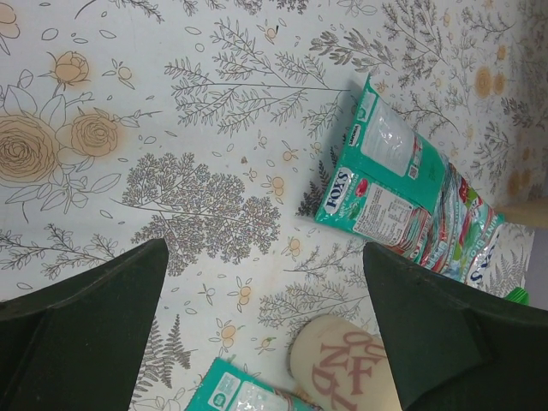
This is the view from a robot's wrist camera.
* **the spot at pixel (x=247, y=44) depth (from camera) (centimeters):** 25.2
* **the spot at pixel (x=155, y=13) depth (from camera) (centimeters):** 21.6
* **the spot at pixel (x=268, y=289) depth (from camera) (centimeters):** 29.7
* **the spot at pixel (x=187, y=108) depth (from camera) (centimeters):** 23.6
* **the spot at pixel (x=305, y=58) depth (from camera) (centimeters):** 28.0
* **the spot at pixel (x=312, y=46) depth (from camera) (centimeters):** 28.3
